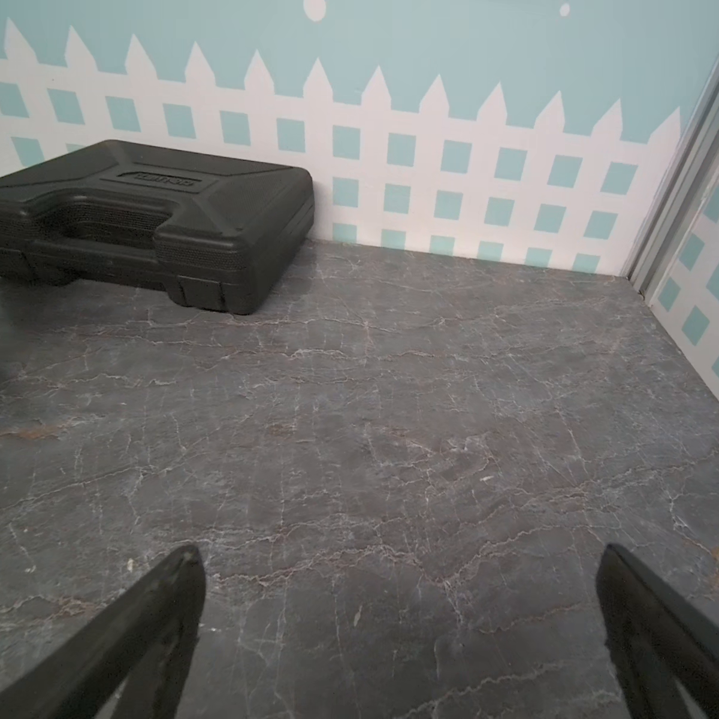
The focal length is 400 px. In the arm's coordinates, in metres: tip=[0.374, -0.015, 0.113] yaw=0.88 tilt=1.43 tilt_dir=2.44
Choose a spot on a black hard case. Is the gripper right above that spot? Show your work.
Black hard case: at (136, 218)
Spot straight below the gripper: below the picture
Gap right in the picture ≈ -0.219 m
Gap up in the picture ≈ 0.272 m
Picture right, in the arm's axes = (cos(yaw), sin(yaw)) = (cos(0.88), sin(0.88)) = (0.637, 0.771)
Picture up, in the arm's axes = (-sin(yaw), cos(yaw)) = (-0.771, 0.637)
Move = gap right · picture right + gap up · picture up = -0.219 · (0.637, 0.771) + 0.272 · (-0.771, 0.637) = (-0.349, 0.004) m
Goal = tip + move = (0.374, -0.015) + (-0.349, 0.004) = (0.025, -0.011) m
Length of the move = √((-0.349)² + 0.004²) = 0.349 m
Lined up (within 0.02 m)? 0.349 ≥ 0.02, so no
